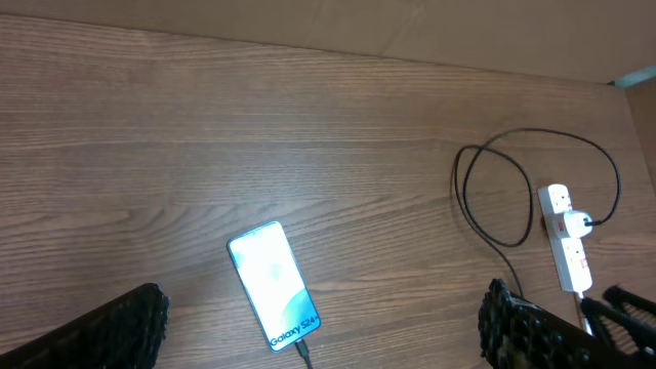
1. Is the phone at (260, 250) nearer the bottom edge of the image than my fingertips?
no
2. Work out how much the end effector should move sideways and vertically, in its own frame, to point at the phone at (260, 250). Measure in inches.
left by 3.6 inches, down by 8.1 inches
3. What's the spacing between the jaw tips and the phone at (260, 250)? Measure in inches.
14.6 inches
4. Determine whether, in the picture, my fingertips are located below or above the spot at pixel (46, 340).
above
